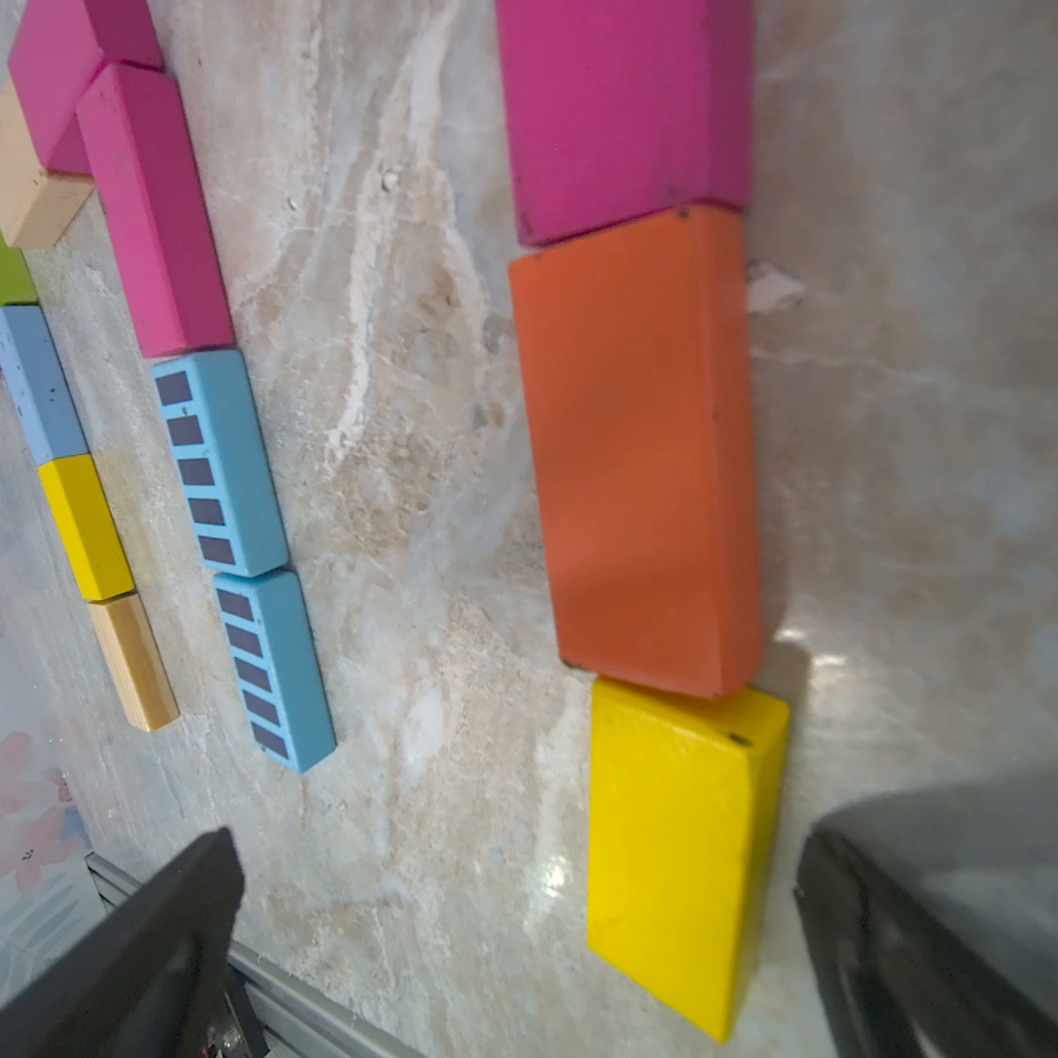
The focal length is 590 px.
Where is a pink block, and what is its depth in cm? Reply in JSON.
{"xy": [629, 82], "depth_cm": 6.9}
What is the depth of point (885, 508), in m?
0.079
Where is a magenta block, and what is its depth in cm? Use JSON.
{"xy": [70, 56], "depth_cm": 15.1}
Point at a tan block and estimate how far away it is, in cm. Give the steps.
Location: (122, 622)
Endpoints: (113, 600), (156, 728)
Apparent span = √((156 - 113)² + (728 - 600)²) = 135 px
True span ≈ 6.0 cm
Distance from the camera = focal length · true span / apparent span = 590 · 6.0 / 135 = 26.2 cm
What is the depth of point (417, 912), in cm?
19.0
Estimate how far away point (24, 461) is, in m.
0.345
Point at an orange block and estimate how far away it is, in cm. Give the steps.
Location: (629, 299)
Endpoints: (625, 224), (646, 685)
Apparent span = √((646 - 625)² + (685 - 224)²) = 461 px
True span ≈ 6.1 cm
Distance from the camera = focal length · true span / apparent span = 590 · 6.1 / 461 = 7.8 cm
